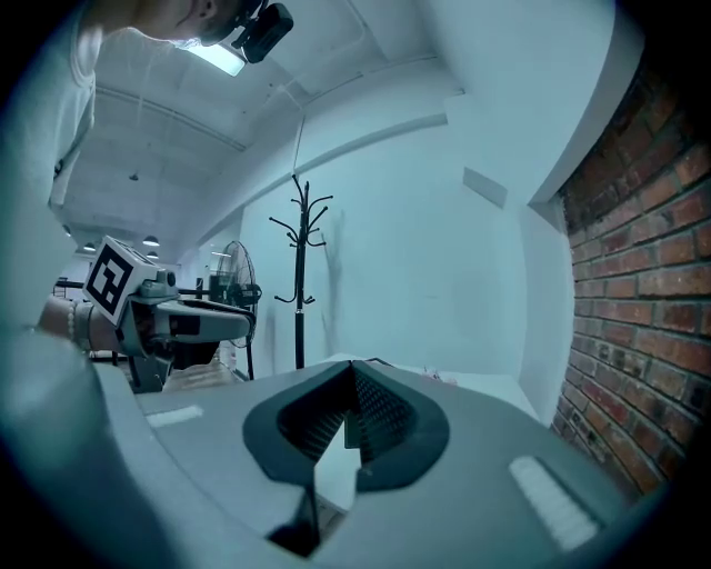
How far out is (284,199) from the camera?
1.298 m

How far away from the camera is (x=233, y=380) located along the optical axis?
152.9 cm

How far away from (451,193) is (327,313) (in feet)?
3.113

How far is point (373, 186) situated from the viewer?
912 mm

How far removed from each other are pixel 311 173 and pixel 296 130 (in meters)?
0.714

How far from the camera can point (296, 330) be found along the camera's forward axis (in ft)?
2.752

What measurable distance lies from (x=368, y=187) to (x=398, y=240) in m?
0.396

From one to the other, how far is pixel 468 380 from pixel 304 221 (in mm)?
1039

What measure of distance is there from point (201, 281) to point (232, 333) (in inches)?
157.84

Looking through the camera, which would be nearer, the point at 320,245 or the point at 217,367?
the point at 320,245

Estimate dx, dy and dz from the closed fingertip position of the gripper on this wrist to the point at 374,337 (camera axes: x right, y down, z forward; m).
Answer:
(0.118, 0.242, 0.742)

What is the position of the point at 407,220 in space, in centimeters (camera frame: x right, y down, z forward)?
(27.2, -30.7, 80.7)

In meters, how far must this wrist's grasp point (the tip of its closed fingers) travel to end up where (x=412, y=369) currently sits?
0.668

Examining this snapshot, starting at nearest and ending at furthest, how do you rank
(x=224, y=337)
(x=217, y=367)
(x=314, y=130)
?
1. (x=224, y=337)
2. (x=314, y=130)
3. (x=217, y=367)

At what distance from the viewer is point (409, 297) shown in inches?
30.71

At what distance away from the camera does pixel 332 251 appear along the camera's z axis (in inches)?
40.19

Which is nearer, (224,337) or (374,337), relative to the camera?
(224,337)

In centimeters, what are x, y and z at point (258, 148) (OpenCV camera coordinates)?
(-125.0, -173.8, 168.7)

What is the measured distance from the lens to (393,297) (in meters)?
0.817

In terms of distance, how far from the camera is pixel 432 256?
2.423 ft

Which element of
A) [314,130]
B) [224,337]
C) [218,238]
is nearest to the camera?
[224,337]

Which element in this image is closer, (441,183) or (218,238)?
(441,183)

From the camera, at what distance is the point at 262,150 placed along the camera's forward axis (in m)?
1.604

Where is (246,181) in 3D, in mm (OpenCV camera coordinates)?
(-1334, -1229, 1696)

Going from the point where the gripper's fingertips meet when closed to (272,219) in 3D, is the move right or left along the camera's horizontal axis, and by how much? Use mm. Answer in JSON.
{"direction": "left", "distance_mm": 452}

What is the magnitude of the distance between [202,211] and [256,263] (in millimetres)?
2925

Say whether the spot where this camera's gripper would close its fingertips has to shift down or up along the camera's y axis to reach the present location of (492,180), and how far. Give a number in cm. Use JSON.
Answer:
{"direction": "up", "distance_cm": 45.4}
